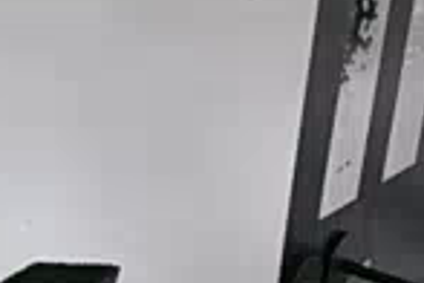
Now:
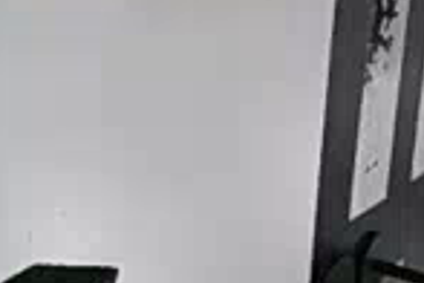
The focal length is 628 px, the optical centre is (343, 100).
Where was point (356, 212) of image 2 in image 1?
[326, 211]
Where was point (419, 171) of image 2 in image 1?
[391, 172]
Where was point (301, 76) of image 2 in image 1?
[279, 85]
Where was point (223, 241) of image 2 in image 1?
[192, 249]
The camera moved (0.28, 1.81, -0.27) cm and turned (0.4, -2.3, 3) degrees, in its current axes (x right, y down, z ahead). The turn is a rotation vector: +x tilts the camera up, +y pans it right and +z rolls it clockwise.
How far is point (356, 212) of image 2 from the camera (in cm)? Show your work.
In image 1: (326, 211)
Lens distortion: small
Corrected for the turn = (326, 211) rotated by (-0.4, 2.3, -3) degrees = (357, 216)
Parallax in y = 216 - 212 = 4 px, too small to triangulate
Depth by eye: about 283.9 cm
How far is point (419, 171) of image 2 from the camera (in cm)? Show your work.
In image 1: (391, 172)
Lens distortion: small
Corrected for the turn = (391, 172) rotated by (-0.4, 2.3, -3) degrees = (420, 173)
Parallax in y = 173 - 171 = 2 px, too small to triangulate
Depth by eye: about 355.3 cm
